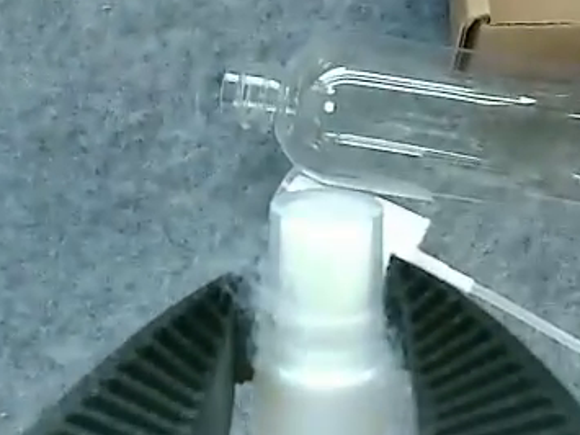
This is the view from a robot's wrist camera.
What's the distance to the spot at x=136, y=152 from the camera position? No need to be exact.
22 centimeters
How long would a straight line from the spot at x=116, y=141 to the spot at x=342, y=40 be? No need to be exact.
7 centimeters
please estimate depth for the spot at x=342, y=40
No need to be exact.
22 centimeters
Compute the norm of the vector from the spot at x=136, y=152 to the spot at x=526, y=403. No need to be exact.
16 centimeters
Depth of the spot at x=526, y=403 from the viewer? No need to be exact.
9 centimeters
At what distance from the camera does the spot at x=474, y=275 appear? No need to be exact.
21 centimeters
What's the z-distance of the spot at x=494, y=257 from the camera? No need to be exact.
21 centimeters
